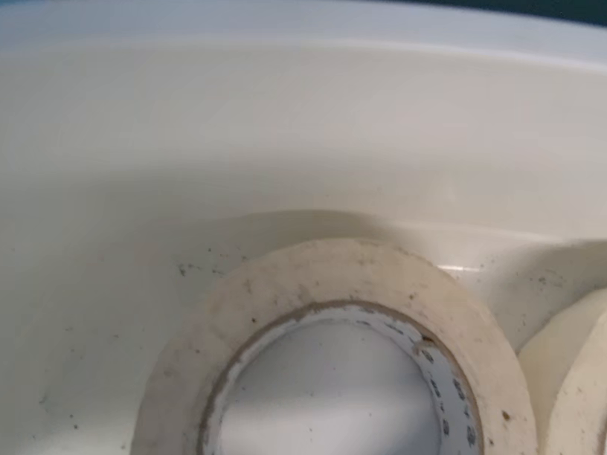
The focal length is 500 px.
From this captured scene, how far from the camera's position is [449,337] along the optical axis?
0.137 m

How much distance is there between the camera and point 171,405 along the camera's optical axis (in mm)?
128

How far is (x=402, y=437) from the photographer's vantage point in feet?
0.533

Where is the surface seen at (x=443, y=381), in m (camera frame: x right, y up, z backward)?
(0.045, -0.046, -0.149)

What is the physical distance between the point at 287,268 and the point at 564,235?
92 millimetres

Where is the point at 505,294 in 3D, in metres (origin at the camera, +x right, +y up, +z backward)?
(0.073, -0.023, -0.171)

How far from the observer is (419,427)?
163 millimetres

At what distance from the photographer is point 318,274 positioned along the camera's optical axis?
13.9 centimetres

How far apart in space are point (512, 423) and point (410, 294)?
0.046 m

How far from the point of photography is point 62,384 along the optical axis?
162 mm

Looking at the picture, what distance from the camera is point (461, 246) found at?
0.534 ft

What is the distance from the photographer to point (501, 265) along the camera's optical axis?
6.63 inches

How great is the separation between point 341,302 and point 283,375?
0.041 m

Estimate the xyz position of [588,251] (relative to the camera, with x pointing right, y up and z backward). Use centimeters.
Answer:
(9.9, -0.8, -16.1)

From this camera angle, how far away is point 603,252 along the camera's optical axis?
0.161 meters
